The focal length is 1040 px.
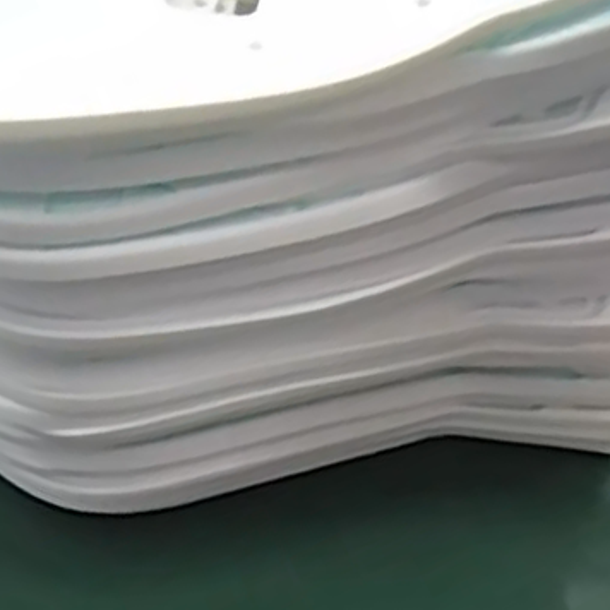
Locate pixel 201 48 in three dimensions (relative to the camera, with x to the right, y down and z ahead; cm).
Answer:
(-2.4, -6.0, 24.6)

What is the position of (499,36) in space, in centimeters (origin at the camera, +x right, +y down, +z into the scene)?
(4.5, -6.2, 24.2)

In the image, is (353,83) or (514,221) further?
(514,221)

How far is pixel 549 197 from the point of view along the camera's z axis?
27.9cm

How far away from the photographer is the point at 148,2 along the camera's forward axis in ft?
0.843

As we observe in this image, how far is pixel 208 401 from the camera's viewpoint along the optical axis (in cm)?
31.3

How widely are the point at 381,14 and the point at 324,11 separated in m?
0.015

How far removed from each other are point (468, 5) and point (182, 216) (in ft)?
0.276

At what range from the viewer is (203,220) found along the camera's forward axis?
0.256 metres

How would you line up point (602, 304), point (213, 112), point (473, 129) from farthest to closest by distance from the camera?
point (602, 304) > point (473, 129) > point (213, 112)

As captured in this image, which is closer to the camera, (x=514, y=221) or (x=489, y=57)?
(x=489, y=57)

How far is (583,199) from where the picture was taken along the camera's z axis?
0.277 metres

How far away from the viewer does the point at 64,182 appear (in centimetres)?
23.8

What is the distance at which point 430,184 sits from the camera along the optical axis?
269mm

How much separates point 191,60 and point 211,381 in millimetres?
99

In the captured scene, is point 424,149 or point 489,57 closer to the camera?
point 489,57

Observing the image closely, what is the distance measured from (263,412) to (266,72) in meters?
0.123

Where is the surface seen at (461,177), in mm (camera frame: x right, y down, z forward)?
(40, -33, 269)

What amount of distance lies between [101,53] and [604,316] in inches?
6.45

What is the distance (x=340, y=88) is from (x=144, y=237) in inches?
2.30

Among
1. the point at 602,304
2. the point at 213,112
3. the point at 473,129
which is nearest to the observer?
the point at 213,112

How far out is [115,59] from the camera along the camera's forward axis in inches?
9.39

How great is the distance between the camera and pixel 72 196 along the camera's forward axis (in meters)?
0.241
